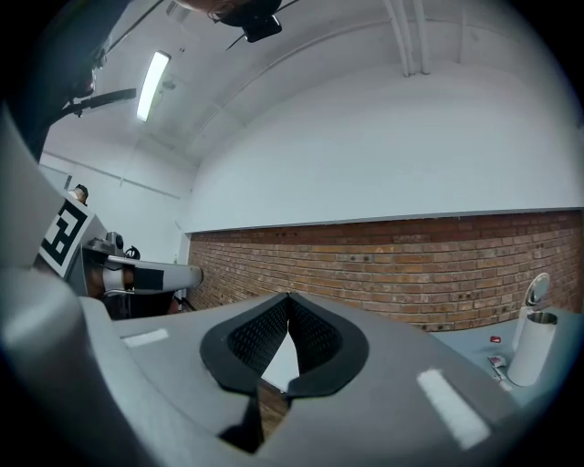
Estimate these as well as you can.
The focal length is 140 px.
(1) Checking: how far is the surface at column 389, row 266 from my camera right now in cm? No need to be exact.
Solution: 69 cm
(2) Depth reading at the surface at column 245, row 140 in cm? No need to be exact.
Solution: 164 cm
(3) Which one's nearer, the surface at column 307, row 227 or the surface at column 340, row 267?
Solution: the surface at column 340, row 267
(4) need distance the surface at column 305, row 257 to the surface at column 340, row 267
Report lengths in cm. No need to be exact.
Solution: 27 cm
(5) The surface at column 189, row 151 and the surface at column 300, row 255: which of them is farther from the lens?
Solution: the surface at column 189, row 151
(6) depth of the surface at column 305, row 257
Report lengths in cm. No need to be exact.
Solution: 101 cm
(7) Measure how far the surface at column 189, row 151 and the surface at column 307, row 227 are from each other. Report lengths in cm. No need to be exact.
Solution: 310 cm
